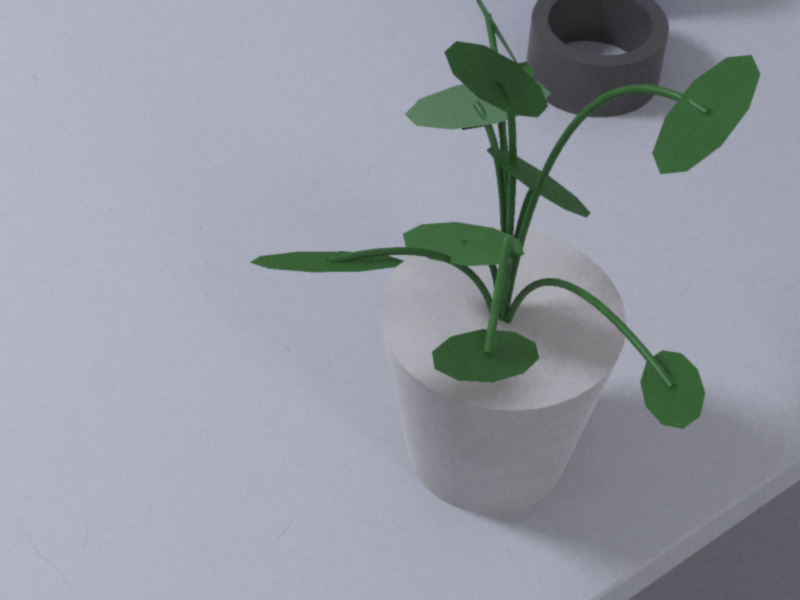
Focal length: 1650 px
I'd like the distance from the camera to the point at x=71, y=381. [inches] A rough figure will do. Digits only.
40
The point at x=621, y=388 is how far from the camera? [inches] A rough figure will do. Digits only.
40
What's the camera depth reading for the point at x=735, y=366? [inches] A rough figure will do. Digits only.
41
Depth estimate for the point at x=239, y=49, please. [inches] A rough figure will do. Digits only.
49
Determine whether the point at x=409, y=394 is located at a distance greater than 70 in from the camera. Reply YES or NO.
NO
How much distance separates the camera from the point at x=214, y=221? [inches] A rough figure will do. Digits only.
44
